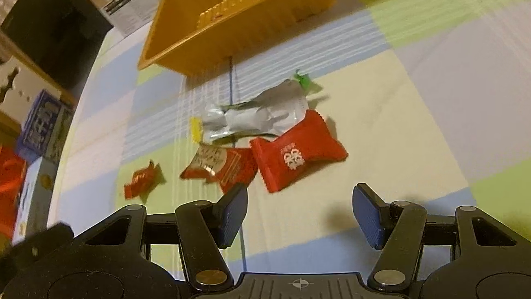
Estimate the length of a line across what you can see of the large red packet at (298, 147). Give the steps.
Actual size ≈ 6.3 cm
Edge pixels: (258, 167), (329, 132)
Size in the image = √((329 − 258)² + (167 − 132)²) = 79 px
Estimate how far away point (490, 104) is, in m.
0.199
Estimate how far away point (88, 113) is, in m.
0.462
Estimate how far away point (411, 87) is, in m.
0.238
